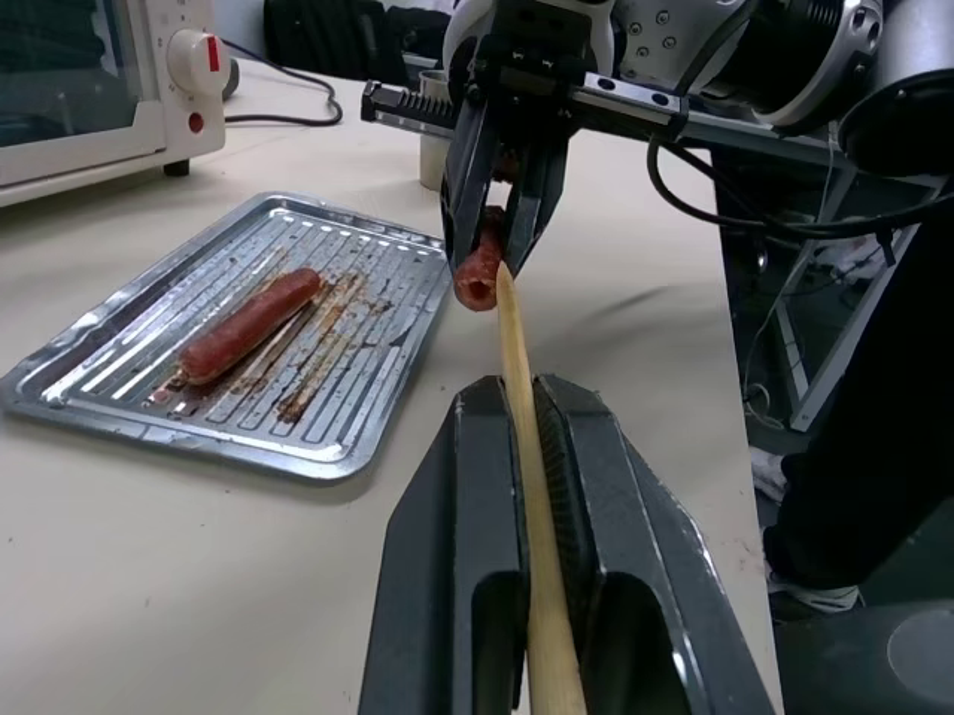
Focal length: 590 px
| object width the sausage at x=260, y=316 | 18 mm |
